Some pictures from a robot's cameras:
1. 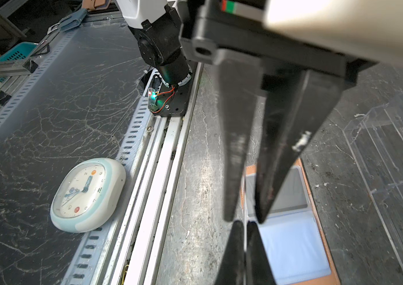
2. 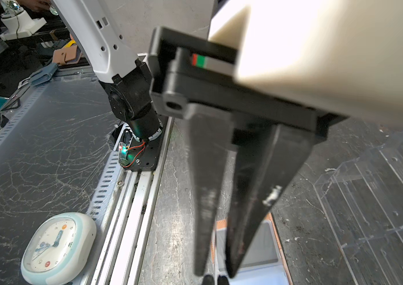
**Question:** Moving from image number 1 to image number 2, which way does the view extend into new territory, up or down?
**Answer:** up

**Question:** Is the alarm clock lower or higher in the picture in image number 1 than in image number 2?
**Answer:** higher

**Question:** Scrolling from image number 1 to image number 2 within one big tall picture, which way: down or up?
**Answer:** up

